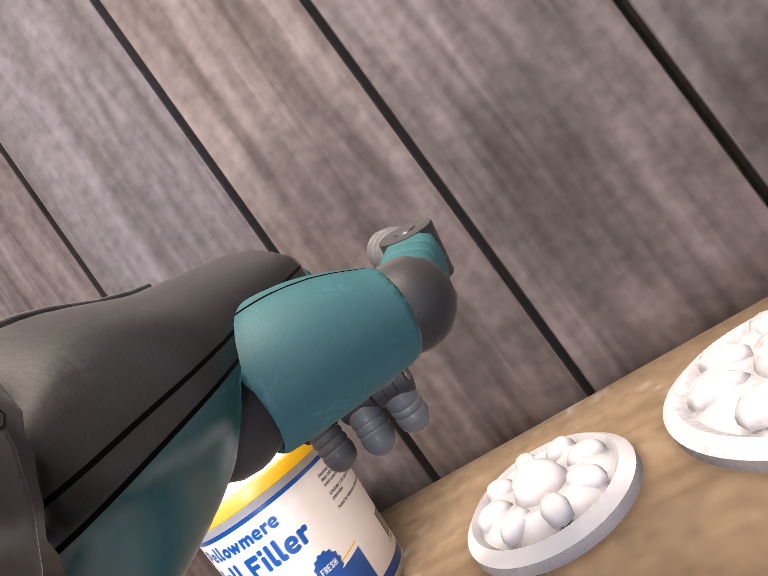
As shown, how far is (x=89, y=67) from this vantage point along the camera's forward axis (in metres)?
0.459

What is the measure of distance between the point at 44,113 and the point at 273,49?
0.809 ft

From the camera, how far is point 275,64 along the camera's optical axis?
0.413 metres

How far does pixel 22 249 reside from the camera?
514 mm

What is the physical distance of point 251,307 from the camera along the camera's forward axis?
0.094m

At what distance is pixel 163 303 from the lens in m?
0.083

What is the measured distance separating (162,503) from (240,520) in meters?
0.260

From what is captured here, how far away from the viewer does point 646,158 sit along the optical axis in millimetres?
352

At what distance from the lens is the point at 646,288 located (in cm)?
36.5

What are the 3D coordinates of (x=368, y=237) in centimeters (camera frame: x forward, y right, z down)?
(41.5, -1.3, -4.2)

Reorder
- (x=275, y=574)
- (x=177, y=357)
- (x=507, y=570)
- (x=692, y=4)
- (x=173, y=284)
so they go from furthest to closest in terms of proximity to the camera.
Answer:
1. (x=692, y=4)
2. (x=275, y=574)
3. (x=507, y=570)
4. (x=173, y=284)
5. (x=177, y=357)

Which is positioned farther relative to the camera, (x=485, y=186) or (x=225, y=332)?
(x=485, y=186)

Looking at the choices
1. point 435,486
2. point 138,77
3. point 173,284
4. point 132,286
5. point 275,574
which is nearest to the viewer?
point 173,284

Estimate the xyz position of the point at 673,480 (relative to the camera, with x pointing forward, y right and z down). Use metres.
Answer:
(0.239, 0.139, 0.092)

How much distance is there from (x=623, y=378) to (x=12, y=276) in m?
0.594

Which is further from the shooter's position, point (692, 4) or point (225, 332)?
point (692, 4)

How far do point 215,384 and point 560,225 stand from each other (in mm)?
343

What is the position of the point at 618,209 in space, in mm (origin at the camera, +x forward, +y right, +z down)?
(362, 170, -57)

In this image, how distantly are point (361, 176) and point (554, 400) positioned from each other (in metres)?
0.238

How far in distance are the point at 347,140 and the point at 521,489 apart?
28.7 cm

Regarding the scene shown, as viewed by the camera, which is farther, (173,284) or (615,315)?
(615,315)

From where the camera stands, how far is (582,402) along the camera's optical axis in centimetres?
38.2

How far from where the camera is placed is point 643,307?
0.367 metres
